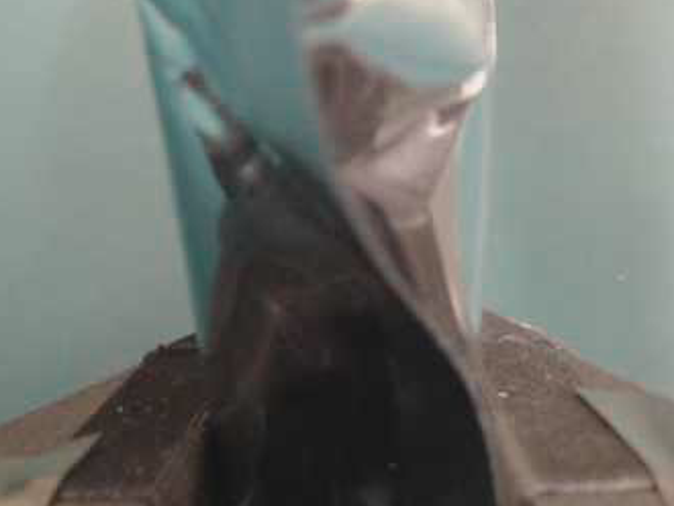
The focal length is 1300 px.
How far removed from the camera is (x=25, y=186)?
194 mm

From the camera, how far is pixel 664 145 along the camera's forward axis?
197 millimetres

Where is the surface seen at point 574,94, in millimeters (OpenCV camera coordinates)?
(37, -25, 204)

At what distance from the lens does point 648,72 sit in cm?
20.7

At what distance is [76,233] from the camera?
0.188 m

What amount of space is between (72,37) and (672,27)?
98 millimetres

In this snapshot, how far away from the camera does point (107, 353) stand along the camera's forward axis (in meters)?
0.176

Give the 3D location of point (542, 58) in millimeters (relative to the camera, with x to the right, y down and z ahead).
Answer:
(33, -31, 209)

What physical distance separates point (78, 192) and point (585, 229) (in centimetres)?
7.4

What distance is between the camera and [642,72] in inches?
8.13

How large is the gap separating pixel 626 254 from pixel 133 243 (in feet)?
0.231

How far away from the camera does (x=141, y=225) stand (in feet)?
0.621

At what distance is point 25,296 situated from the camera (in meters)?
0.181

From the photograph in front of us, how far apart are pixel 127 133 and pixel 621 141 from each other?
7.6cm

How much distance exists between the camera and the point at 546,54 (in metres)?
0.209

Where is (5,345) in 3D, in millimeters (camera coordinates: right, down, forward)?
(-44, 12, 176)
